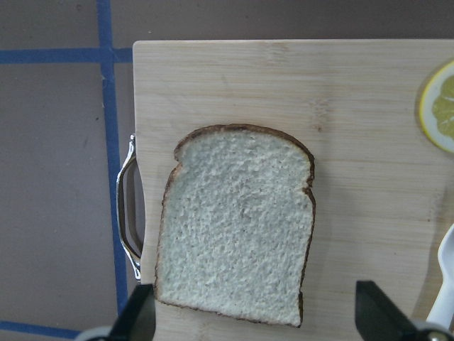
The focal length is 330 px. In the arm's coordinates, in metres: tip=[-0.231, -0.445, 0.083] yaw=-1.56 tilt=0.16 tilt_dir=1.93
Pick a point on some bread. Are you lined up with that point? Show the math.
Bread: pixel (238, 202)
Where the gripper would land: (260, 245)
Error right in the picture ≈ -0.014 m
Error up in the picture ≈ 0.029 m
Picture right, in the arm's axes = (cos(yaw), sin(yaw)) = (cos(-1.56), sin(-1.56)) = (0.011, -1.000)
Picture up, in the arm's axes = (-sin(yaw), cos(yaw)) = (1.000, 0.011)
Move = error right * picture right + error up * picture up = -0.014 * (0.011, -1.000) + 0.029 * (1.000, 0.011) = (0.029, 0.014) m
Target = tip + move = (-0.231, -0.445) + (0.029, 0.014) = (-0.202, -0.431) m
Distance to move = sqrt(0.029^2 + 0.014^2) = 0.032 m
Lined up (within 0.02 m)? 0.032 >= 0.02, so no
